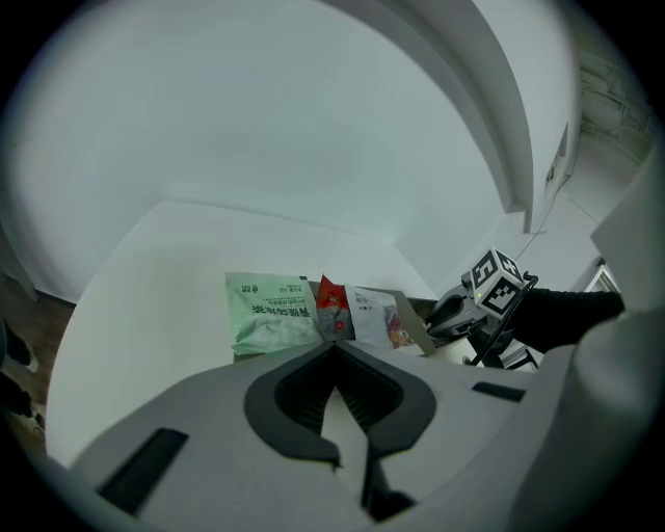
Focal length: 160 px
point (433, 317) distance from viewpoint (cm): 28.8
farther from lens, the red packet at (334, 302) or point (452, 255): point (452, 255)
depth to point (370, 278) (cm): 37.6
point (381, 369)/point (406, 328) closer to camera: point (381, 369)
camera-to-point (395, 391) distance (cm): 5.7
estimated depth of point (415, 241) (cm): 67.1
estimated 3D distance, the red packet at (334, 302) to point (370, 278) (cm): 22.9
